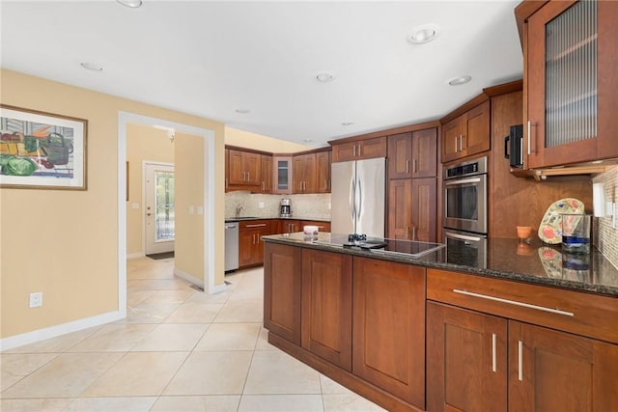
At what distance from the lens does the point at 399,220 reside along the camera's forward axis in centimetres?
384

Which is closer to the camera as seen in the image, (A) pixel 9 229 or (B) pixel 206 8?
(B) pixel 206 8

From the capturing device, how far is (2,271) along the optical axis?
2232 mm

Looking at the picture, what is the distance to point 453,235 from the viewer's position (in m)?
3.10

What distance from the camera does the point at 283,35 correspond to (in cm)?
172

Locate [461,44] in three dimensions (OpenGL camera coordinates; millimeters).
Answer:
(1014, 1075, -1807)

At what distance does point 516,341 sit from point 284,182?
4.63m

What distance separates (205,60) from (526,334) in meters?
2.51

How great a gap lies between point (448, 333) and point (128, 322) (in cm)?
295

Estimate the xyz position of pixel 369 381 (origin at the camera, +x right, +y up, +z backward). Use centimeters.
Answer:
(37, -108, -167)

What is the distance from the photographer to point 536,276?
43.0 inches

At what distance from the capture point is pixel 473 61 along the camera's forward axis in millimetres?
2025

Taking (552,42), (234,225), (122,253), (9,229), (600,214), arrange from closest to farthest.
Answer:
(552,42)
(600,214)
(9,229)
(122,253)
(234,225)

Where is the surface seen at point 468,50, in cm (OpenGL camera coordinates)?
(111, 108, -188)

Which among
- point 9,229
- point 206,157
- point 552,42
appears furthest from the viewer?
point 206,157

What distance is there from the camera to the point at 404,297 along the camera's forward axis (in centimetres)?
151

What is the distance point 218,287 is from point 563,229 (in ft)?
11.8

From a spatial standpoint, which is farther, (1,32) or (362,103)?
(362,103)

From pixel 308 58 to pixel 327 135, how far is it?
236 cm

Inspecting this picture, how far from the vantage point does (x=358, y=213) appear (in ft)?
13.7

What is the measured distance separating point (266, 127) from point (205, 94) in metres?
1.27

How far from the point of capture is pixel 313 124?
373 cm

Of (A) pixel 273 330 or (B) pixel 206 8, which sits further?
(A) pixel 273 330
